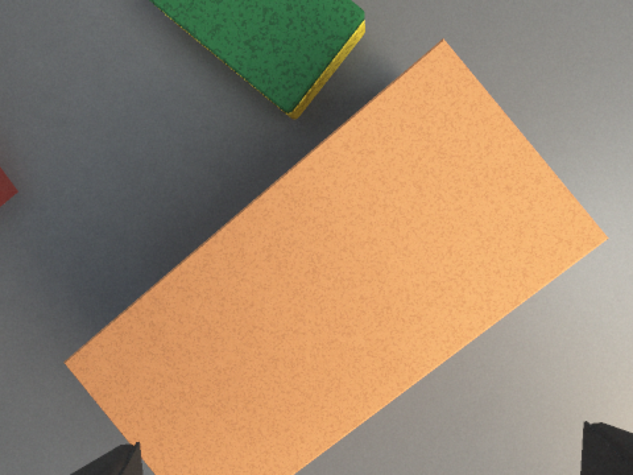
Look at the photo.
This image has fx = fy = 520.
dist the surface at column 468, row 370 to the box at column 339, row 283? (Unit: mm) 119
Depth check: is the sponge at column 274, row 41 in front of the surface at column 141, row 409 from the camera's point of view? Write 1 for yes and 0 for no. 0
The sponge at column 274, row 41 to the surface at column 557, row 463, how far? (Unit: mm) 250
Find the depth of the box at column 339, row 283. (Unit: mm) 185
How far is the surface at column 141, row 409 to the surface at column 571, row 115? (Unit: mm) 233
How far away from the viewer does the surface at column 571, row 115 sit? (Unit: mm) 252
